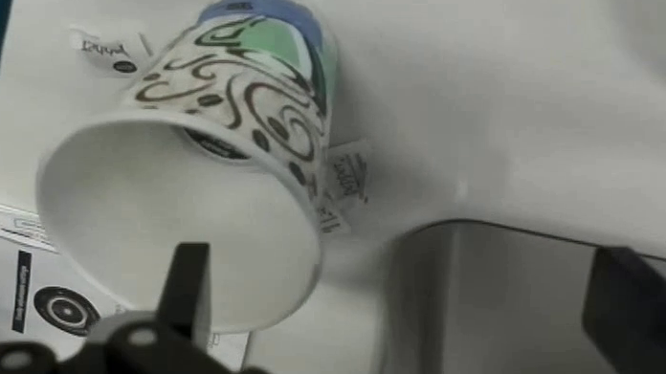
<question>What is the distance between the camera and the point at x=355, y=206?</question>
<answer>Close to 13.3 inches.</answer>
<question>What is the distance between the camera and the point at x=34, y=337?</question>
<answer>Close to 17.2 inches.</answer>
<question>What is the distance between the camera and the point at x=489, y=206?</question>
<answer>Close to 12.8 inches.</answer>
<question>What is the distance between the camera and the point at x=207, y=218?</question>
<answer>Close to 9.7 inches.</answer>
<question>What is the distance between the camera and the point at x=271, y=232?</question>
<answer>Close to 9.3 inches.</answer>
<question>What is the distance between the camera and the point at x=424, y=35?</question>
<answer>Close to 10.9 inches.</answer>
